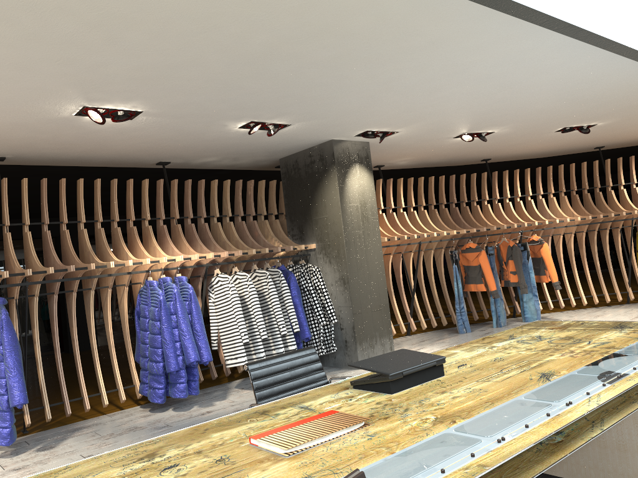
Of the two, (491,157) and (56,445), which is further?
(491,157)

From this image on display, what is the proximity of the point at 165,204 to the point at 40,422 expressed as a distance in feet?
21.4

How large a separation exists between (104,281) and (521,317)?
6.63 metres

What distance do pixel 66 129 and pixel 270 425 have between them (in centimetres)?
402

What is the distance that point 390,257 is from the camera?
8644mm

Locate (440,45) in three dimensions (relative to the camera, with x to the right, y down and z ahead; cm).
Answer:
(88, -133, 399)

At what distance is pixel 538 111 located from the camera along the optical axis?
21.3ft

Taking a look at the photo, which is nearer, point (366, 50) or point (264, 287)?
point (366, 50)

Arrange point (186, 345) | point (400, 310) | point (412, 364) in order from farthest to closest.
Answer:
point (400, 310)
point (186, 345)
point (412, 364)

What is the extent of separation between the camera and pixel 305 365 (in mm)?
2984

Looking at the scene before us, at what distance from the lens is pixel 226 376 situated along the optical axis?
23.3 ft

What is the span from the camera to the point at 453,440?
5.34ft

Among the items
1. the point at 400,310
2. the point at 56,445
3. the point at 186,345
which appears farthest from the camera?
the point at 400,310

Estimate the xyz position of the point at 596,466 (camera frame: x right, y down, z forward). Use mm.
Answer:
(1377, 1177, 2741)

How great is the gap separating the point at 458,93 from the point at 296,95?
1.63 metres

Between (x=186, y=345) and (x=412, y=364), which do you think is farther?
(x=186, y=345)

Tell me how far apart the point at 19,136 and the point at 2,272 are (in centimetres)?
125

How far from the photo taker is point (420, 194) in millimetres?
9133

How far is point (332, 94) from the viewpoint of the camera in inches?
193

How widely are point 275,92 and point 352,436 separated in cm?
342

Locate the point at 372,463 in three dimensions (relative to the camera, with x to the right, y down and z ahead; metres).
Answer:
(0.15, 0.65, 1.54)

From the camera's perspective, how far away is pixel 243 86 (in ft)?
14.5

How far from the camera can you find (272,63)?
3.98 m
